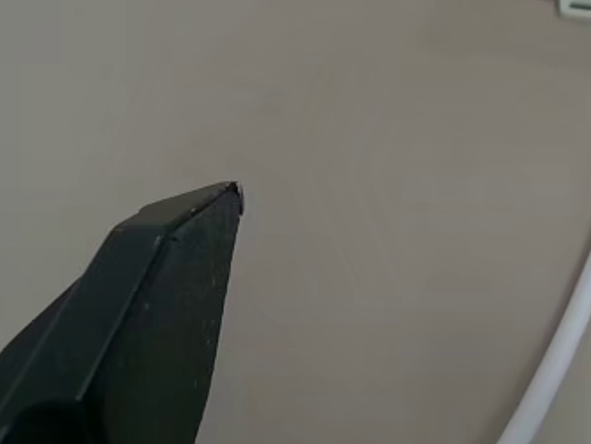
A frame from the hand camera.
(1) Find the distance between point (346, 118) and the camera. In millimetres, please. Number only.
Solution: 223
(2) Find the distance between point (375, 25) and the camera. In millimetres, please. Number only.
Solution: 238
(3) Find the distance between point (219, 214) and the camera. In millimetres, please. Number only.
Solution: 96
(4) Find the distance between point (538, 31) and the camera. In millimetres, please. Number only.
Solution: 223
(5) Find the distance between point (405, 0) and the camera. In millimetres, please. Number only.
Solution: 241
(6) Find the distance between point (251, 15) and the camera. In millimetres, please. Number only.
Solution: 252
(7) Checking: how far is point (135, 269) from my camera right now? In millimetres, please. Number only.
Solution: 74
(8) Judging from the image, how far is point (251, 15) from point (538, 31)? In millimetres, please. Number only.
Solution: 102
